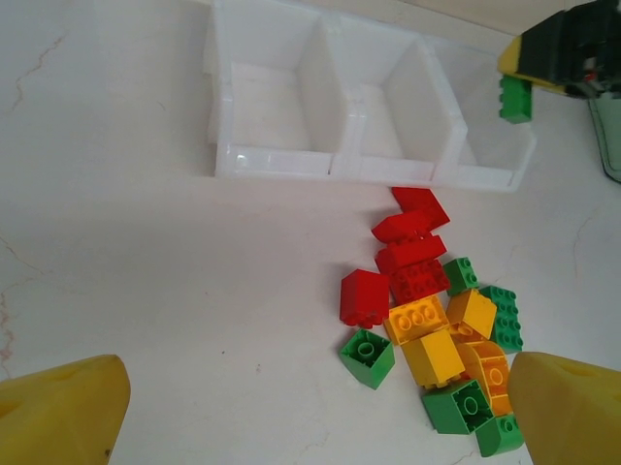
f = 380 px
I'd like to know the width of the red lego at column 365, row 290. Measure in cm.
4.1 centimeters
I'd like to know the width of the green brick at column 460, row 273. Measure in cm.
2.4 centimeters
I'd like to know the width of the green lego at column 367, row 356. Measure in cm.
4.0 centimeters
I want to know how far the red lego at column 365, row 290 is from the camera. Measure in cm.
31.9 centimeters
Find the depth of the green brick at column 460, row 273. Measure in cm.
37.2 centimeters
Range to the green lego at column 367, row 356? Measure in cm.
30.2 centimeters
